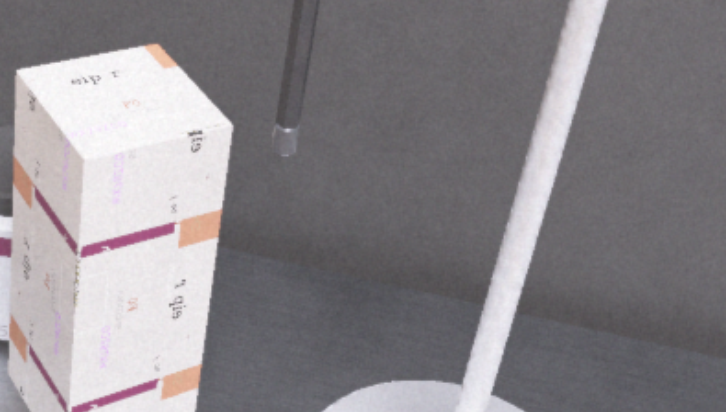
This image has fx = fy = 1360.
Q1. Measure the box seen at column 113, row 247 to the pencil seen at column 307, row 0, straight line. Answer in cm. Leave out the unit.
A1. 16.9

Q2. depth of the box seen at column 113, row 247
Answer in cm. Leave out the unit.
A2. 58.8

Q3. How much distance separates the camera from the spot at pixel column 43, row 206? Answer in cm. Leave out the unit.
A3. 60.2

